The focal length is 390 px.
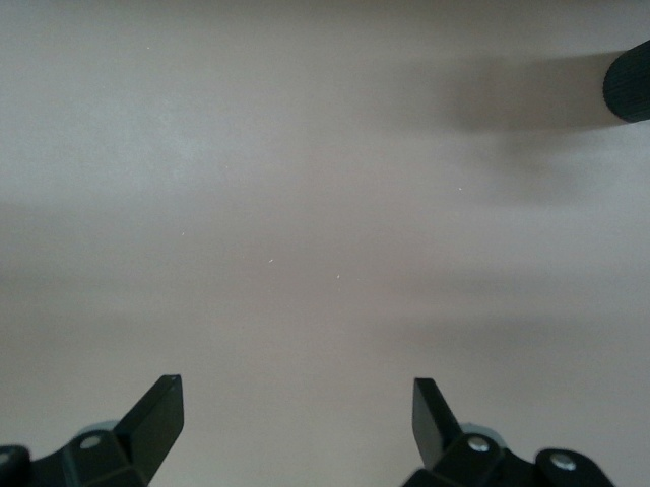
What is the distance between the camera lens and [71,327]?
23.01 inches

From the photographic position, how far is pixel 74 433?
1.991 ft

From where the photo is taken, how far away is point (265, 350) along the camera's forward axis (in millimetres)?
587

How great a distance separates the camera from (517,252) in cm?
56.5

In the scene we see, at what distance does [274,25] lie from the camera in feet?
1.730

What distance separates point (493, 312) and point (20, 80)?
29.32 inches

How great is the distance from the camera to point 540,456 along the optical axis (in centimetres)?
10.0

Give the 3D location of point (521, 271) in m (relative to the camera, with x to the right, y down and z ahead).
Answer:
(0.282, 0.038, 0.568)

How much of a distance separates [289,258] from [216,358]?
0.190 m

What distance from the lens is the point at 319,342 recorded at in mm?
584

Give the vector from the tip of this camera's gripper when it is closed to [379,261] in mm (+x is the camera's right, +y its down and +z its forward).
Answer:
(85, -36, 404)

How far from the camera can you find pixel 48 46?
0.533 metres

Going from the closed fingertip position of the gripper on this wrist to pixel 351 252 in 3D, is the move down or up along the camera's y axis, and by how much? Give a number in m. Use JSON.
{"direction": "up", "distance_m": 0.050}

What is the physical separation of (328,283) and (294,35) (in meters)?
0.347

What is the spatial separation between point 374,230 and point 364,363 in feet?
0.657

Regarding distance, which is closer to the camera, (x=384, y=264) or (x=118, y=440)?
(x=118, y=440)

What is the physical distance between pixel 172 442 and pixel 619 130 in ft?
2.145

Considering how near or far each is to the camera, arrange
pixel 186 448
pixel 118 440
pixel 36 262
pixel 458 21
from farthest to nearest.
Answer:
pixel 186 448
pixel 36 262
pixel 458 21
pixel 118 440

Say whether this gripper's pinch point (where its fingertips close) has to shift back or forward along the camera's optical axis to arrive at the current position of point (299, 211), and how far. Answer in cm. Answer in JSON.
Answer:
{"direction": "forward", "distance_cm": 39.6}

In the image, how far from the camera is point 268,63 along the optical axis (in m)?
0.534

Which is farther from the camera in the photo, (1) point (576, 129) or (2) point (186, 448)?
(2) point (186, 448)

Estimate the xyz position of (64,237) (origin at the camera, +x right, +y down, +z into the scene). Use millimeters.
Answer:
(-383, -10, 567)

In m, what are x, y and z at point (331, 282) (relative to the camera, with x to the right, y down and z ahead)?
(0.006, 0.054, 0.572)

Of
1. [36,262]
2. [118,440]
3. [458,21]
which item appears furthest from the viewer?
[36,262]

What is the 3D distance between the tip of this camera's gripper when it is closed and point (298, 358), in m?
0.440

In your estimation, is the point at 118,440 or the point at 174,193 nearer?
the point at 118,440

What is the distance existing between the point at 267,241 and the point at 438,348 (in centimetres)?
29.7
